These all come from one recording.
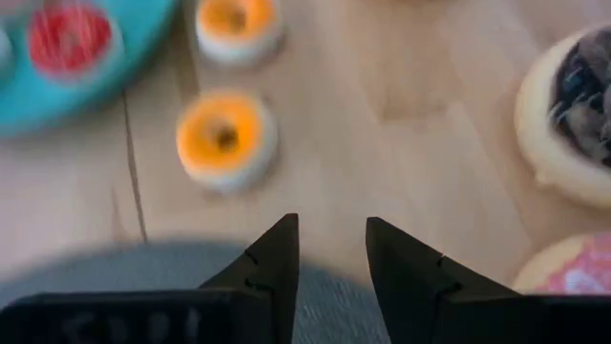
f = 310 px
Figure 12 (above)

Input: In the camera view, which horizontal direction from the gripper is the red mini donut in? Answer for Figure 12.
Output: Left
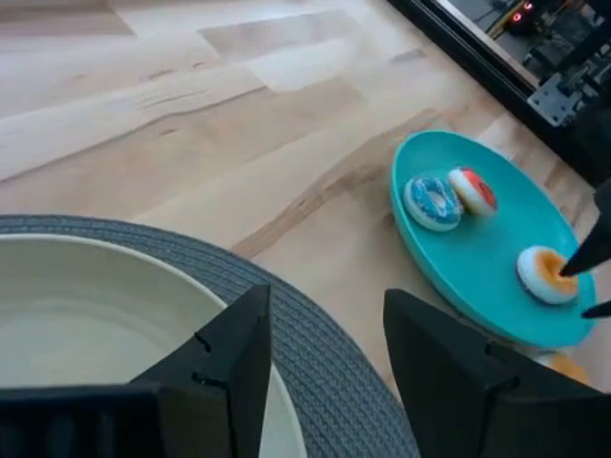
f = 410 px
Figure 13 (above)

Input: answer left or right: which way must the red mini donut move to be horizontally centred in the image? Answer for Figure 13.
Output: Left
